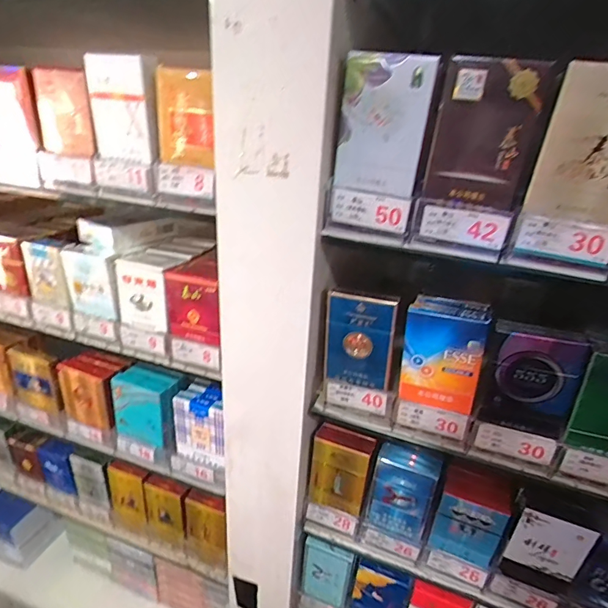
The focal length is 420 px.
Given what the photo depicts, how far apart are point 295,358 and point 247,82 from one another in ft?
0.684

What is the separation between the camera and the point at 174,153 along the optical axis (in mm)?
340

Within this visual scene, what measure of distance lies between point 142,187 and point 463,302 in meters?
0.279

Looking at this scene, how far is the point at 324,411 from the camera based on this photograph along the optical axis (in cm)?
37.5

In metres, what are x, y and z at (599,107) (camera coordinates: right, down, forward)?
(0.167, -0.111, 0.240)

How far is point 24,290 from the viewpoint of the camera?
46.5 centimetres

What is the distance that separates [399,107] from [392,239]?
0.083 metres

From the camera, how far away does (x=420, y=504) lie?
0.393 m

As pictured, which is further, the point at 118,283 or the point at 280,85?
the point at 118,283

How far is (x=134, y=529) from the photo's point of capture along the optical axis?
1.926 feet

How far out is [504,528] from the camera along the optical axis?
1.208 ft

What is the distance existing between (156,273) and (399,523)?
337 mm

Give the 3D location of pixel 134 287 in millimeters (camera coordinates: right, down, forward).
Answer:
(-165, -16, 413)

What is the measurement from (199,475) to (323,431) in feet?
0.567

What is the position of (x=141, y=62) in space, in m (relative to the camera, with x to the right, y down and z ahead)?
(-0.123, -0.182, 0.322)

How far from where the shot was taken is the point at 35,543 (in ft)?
2.720

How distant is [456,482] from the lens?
0.387 metres

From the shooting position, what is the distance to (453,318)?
30.5cm

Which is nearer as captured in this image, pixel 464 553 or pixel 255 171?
pixel 255 171

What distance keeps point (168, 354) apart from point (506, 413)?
306 millimetres

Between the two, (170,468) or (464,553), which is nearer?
(464,553)

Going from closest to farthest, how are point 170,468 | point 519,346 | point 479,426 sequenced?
point 519,346, point 479,426, point 170,468

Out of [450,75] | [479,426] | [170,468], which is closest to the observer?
[450,75]
